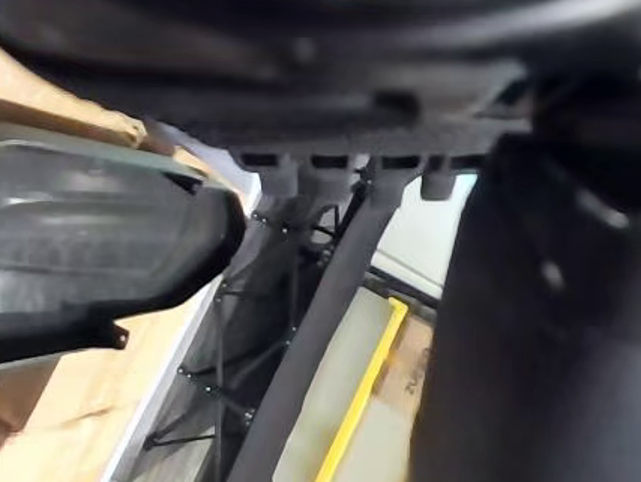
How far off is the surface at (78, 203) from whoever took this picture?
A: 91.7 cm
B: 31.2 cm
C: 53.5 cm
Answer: B: 31.2 cm
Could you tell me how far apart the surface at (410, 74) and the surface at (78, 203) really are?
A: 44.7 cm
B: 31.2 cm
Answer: B: 31.2 cm
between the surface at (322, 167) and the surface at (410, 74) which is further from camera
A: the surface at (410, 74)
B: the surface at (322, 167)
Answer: B: the surface at (322, 167)
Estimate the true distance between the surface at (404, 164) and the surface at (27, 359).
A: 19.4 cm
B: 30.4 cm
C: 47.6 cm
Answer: B: 30.4 cm
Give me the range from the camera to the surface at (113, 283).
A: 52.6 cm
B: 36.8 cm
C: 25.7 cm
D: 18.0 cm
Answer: B: 36.8 cm
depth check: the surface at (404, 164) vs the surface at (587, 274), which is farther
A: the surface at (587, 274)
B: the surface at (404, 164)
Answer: B: the surface at (404, 164)
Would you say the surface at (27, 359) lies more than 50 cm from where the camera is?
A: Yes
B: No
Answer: B: No
